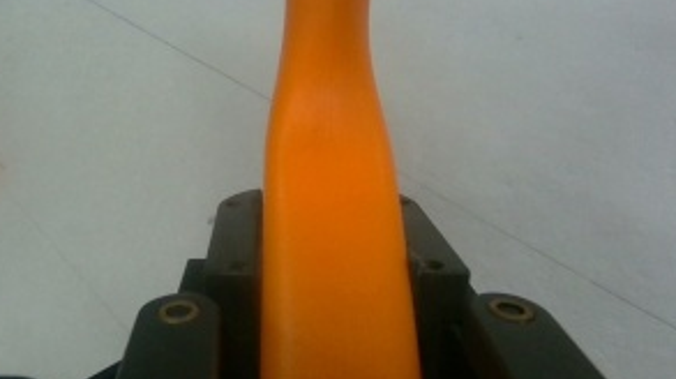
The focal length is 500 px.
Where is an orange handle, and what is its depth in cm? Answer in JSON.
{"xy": [340, 359], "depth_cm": 7.1}
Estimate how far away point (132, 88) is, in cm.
21.2
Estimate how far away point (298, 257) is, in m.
0.08
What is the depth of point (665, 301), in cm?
12.0
